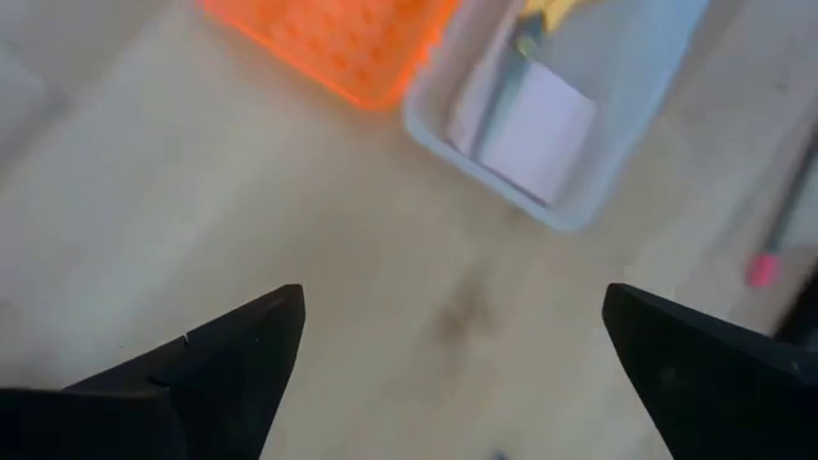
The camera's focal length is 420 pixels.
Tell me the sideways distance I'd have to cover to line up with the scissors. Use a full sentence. Taken left-right from the claw, the scissors are located 77 mm right.
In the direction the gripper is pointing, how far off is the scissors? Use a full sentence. The forward offset of the scissors from the gripper's fingertips along the approach axis is 204 mm.
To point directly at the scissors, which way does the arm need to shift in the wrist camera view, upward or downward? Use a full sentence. In the wrist camera image, pointing straight at the scissors requires the gripper to move up.
